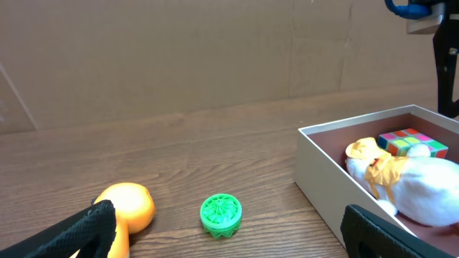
The real width of the green round cap at (220, 214) is roughly 5.0 centimeters.
The distance of the green round cap at (220, 214) from the orange toy at (129, 211) is about 10.4 centimeters.
